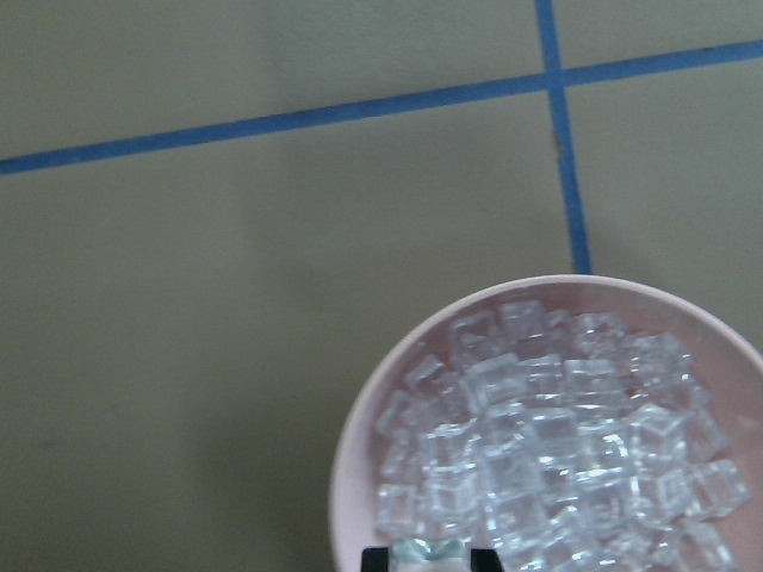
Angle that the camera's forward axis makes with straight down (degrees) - 3 degrees
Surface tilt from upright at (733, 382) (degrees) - 9 degrees
